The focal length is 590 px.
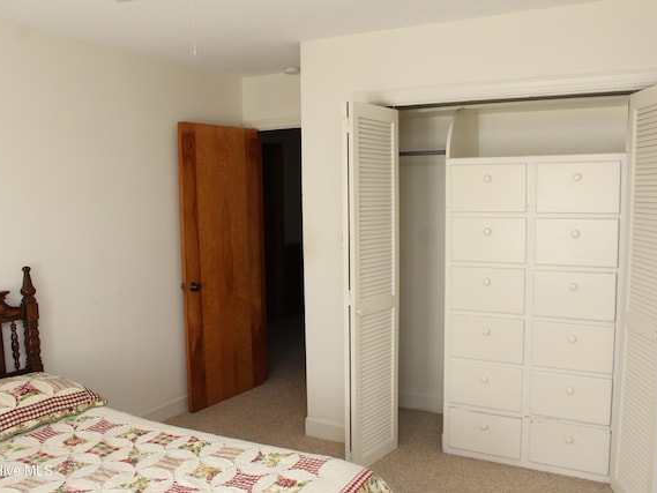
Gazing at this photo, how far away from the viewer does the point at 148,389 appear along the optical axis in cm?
378

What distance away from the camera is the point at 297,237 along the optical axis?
7.02m

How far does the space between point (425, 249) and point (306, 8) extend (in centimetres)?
184

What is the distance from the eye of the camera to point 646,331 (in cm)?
267

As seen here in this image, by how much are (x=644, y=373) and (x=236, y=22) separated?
2.59 meters

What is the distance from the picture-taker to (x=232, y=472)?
6.75ft

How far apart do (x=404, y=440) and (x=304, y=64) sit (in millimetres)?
2357

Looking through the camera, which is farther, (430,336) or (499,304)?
(430,336)

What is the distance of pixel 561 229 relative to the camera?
304cm

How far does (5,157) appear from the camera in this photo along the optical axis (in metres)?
2.89

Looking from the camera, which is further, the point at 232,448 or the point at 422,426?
the point at 422,426

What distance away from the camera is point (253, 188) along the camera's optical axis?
4434mm

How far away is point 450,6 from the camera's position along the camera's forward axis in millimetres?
2839

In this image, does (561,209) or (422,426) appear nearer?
(561,209)

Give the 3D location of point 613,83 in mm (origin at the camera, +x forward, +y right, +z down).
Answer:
(2846, 1371, -783)

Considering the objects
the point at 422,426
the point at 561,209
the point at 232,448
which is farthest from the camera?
the point at 422,426

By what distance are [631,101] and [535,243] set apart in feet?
2.68

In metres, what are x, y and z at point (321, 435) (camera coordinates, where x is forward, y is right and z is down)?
(3.65, -0.04, 1.18)

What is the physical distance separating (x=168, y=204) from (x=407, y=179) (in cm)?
162

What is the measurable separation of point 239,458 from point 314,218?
5.74ft

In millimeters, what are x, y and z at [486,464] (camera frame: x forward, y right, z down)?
(3255, 874, 1206)

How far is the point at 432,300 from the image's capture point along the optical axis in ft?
13.2

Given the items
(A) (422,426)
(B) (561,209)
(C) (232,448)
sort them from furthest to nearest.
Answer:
1. (A) (422,426)
2. (B) (561,209)
3. (C) (232,448)
